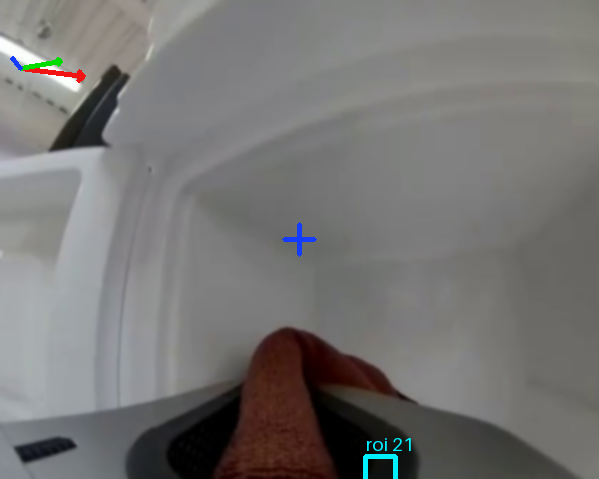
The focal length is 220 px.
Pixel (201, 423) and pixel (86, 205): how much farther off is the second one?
I'd say 28mm.

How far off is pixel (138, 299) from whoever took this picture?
Close to 78mm.

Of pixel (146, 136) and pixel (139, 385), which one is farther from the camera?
pixel (146, 136)

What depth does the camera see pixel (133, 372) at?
I'd say 67mm.

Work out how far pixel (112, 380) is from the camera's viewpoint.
It's about 60mm away.

